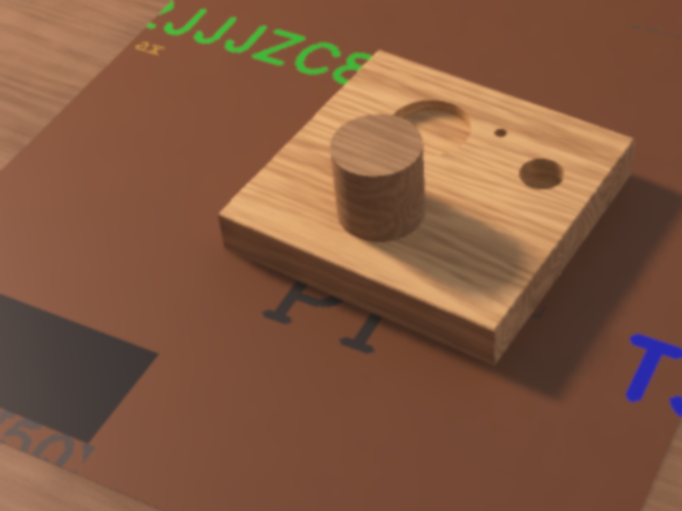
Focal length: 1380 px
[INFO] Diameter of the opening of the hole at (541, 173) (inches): 0.7
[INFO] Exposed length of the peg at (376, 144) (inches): 1.2
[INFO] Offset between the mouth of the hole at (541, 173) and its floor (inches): 0.4
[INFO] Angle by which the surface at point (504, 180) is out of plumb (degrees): 90
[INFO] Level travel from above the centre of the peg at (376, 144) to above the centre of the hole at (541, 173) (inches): 2.4
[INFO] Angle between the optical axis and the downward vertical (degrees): 44
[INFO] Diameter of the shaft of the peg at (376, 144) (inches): 1.2
